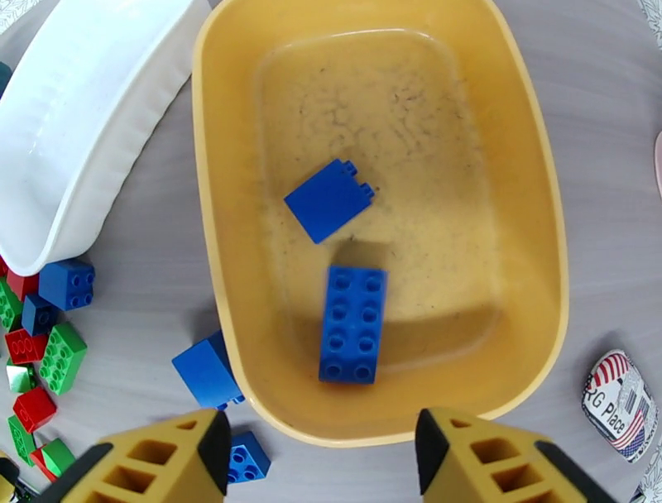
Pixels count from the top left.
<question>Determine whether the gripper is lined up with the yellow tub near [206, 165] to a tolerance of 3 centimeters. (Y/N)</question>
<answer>N</answer>
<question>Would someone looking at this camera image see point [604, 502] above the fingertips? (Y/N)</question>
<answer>N</answer>
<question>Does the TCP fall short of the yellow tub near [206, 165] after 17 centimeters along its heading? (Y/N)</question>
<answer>N</answer>
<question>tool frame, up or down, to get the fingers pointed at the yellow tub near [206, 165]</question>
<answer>up</answer>
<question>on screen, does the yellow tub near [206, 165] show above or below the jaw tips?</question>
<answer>above</answer>
